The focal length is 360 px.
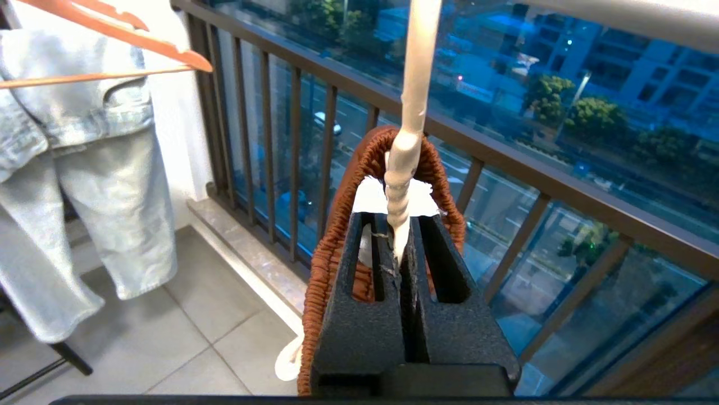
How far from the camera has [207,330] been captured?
1508mm

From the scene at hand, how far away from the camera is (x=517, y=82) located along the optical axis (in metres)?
0.60

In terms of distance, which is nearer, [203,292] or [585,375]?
[585,375]

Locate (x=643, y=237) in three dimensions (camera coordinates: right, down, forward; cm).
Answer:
(40.7, 4.5, 51.6)

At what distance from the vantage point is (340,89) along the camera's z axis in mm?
846

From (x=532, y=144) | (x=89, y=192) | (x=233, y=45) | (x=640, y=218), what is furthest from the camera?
(x=233, y=45)

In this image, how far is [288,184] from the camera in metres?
1.23

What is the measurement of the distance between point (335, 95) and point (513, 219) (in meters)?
0.49

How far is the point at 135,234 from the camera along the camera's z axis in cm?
99.3

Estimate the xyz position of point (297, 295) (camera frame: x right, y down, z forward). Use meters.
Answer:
(-0.239, 0.328, 1.330)

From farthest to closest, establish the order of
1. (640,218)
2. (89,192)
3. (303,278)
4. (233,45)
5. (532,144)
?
(303,278)
(233,45)
(89,192)
(532,144)
(640,218)

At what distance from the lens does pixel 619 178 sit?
1.846ft

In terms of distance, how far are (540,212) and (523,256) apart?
11.6 centimetres

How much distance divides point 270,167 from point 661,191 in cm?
104.7

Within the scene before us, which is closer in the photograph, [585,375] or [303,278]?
[585,375]

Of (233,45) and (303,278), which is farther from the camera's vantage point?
(303,278)

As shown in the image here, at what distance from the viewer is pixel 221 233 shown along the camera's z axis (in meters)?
1.55

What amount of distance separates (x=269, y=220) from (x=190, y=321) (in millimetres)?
591

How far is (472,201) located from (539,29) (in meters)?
0.33

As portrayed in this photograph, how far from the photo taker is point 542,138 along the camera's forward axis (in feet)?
2.02

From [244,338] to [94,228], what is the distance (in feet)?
2.53

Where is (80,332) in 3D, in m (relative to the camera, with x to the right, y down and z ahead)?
(-1.157, 0.513, 1.458)

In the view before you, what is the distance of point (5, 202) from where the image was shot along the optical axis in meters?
0.78
